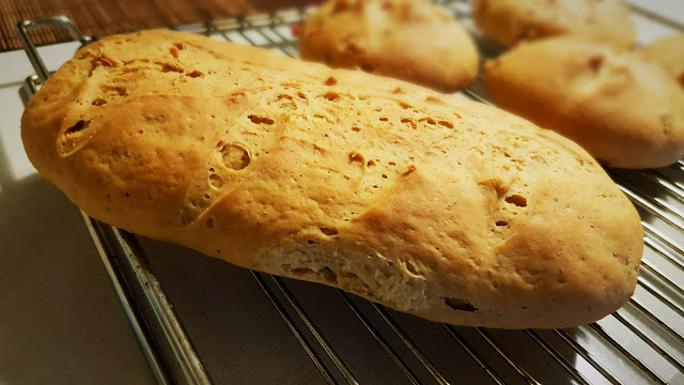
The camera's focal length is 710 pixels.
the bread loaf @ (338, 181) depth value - 31 cm
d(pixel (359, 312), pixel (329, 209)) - 6 cm
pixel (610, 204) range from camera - 33 cm
